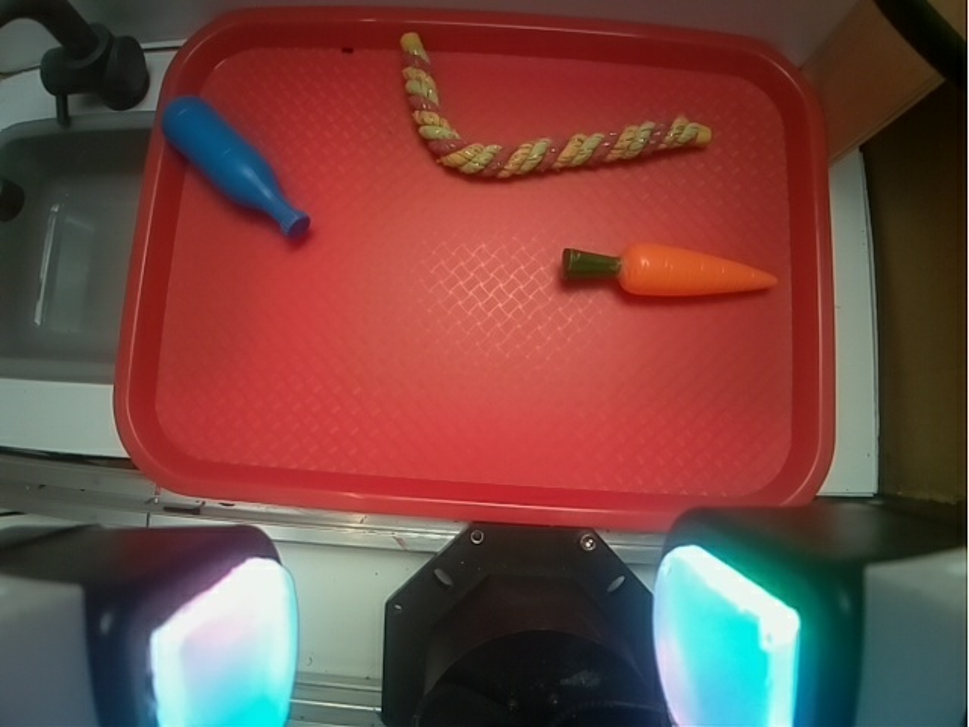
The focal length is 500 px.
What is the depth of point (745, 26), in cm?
29.4
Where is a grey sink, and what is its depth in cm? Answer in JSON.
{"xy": [61, 244], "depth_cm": 32.4}
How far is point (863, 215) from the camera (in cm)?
31.0
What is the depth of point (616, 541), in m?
0.284
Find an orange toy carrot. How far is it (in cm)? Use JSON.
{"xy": [680, 271], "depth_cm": 28.5}
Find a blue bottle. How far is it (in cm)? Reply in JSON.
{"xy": [227, 164], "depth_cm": 28.3}
